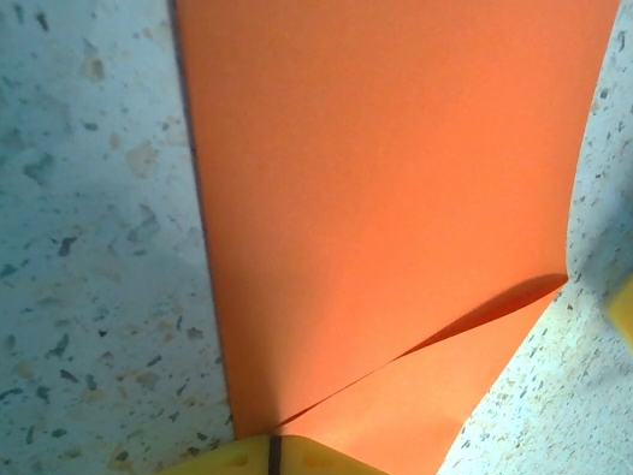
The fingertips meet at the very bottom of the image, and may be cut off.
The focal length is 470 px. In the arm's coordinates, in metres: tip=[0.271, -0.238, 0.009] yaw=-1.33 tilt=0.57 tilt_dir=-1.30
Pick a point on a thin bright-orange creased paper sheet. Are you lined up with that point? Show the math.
Thin bright-orange creased paper sheet: at (386, 144)
Spot straight below the gripper: (269, 453)
Error right in the picture ~ 0.023 m
Error up in the picture ~ 0.058 m
Picture right, in the arm's axes = (cos(yaw), sin(yaw)) = (cos(-1.33), sin(-1.33)) = (0.238, -0.971)
Picture up, in the arm's axes = (-sin(yaw), cos(yaw)) = (0.971, 0.238)
Move = error right * picture right + error up * picture up = 0.023 * (0.238, -0.971) + 0.058 * (0.971, 0.238) = (0.062, -0.009) m
Target = tip + move = (0.271, -0.238) + (0.062, -0.009) = (0.333, -0.247) m
Distance to move = sqrt(0.062**2 + (-0.009)**2) = 0.063 m
Lined up (within 0.02 m)? 0.063 >= 0.02, so no
